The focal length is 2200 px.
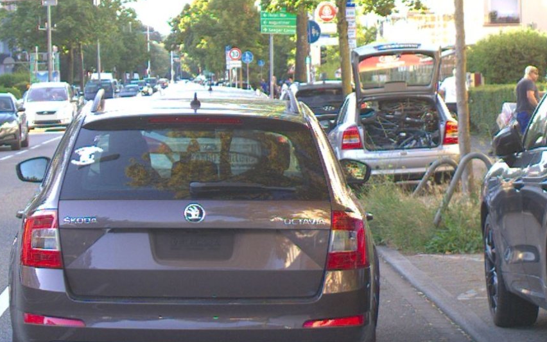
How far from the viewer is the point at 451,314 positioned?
1494 cm

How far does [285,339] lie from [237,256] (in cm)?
40

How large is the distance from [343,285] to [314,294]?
0.13 meters

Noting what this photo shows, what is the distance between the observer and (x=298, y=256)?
9511 mm

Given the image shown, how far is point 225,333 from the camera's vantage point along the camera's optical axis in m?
9.34

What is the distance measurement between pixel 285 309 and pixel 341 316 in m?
0.24

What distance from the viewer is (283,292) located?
949cm

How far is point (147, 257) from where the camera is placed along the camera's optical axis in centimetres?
934

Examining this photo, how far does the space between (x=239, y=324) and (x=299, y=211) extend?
553 millimetres

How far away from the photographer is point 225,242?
9.39 meters

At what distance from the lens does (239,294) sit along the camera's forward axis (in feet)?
31.0

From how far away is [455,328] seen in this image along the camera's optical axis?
1404 centimetres

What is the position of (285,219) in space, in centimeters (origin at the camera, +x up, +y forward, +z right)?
(-20, 944, 5)

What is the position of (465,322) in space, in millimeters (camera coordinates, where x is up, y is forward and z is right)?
(-984, 14494, 1253)

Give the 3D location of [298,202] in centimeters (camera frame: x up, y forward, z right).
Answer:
(-14, 957, 11)

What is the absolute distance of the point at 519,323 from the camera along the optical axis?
13300 millimetres

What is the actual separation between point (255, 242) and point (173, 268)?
0.37 metres

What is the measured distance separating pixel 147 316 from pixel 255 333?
46 centimetres
